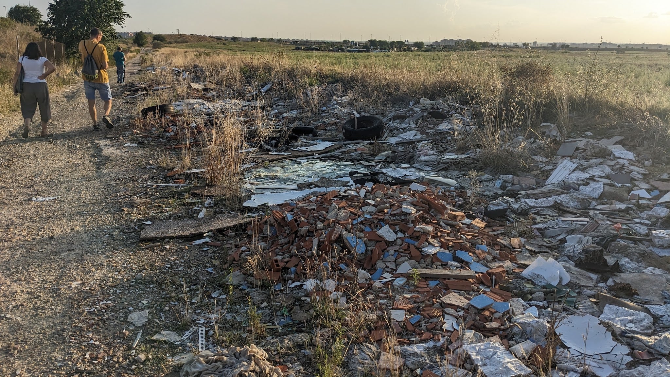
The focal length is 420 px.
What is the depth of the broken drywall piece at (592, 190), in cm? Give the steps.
Edge pixels: (579, 190), (603, 189)
Physical size ≈ 32.4 cm
Size in pixels = sqrt((603 - 579)^2 + (190 - 189)^2) = 24 px
Depth = focal length * physical size / size in pixels = 420 * 32.4 / 24 = 567.0 cm
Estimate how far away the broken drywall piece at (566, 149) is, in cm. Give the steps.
Edge pixels: (557, 154), (577, 142)
Physical size ≈ 38.4 cm
Size in pixels = sqrt((577 - 557)^2 + (154 - 142)^2) = 23 px
Depth = focal length * physical size / size in pixels = 420 * 38.4 / 23 = 701.2 cm
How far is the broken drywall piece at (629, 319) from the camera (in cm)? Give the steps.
Edge pixels: (600, 315), (653, 328)
Physical size ≈ 39.4 cm
Size in pixels = sqrt((653 - 600)^2 + (328 - 315)^2) = 55 px
Depth = focal length * physical size / size in pixels = 420 * 39.4 / 55 = 300.9 cm
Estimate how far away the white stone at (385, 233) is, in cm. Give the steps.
Edge pixels: (382, 226), (393, 241)
Physical size ≈ 17.5 cm
Size in pixels = sqrt((393 - 382)^2 + (241 - 226)^2) = 19 px
Depth = focal length * physical size / size in pixels = 420 * 17.5 / 19 = 386.8 cm
